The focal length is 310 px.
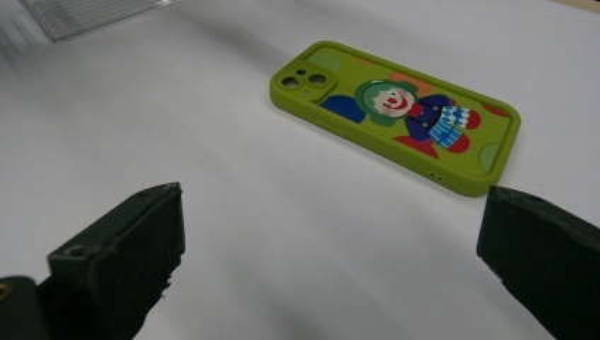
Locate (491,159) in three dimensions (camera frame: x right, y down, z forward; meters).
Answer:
(0.106, -0.006, 0.168)

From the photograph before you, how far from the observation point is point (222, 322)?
130mm

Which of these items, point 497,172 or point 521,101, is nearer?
point 497,172

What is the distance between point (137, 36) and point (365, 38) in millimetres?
204

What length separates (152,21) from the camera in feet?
0.955

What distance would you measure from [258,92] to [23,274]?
16.5 centimetres

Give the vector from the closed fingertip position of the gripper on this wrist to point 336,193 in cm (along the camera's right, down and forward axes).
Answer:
(1.1, 0.6, 5.7)

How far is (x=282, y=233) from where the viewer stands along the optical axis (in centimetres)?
15.5

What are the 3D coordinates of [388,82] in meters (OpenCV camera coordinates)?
(0.060, -0.059, 0.209)

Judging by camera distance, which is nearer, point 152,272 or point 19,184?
point 152,272

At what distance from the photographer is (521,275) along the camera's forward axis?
0.072 metres

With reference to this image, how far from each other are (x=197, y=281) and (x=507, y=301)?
138 millimetres

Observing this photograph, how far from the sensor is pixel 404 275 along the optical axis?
0.461 ft

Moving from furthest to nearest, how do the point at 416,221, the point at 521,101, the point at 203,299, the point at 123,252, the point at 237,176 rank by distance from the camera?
1. the point at 521,101
2. the point at 237,176
3. the point at 416,221
4. the point at 203,299
5. the point at 123,252

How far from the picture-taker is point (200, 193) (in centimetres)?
17.1

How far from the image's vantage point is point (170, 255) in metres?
0.079

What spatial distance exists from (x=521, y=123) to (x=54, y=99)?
0.325 meters

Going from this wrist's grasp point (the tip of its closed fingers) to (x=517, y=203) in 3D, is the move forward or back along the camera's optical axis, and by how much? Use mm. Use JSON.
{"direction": "back", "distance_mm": 41}

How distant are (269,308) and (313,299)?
0.019m

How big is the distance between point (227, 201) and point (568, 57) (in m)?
0.288

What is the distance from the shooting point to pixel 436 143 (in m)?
0.176

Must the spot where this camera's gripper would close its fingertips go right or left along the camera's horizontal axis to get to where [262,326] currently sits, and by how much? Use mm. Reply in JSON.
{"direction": "left", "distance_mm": 25}

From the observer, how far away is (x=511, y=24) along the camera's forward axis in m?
0.278

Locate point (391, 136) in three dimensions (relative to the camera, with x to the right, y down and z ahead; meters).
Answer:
(0.053, -0.019, 0.179)

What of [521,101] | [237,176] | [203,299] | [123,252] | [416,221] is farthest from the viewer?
[521,101]

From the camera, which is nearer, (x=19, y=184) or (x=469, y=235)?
(x=469, y=235)

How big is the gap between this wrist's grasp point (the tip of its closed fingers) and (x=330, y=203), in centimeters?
5.5
